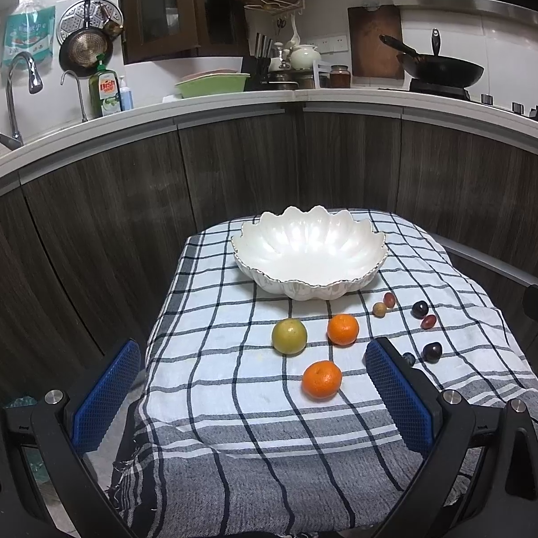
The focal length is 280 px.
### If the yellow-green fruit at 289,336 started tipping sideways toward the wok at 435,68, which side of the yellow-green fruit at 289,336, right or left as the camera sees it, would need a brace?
right

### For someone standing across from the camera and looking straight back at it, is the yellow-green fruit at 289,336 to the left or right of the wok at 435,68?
right

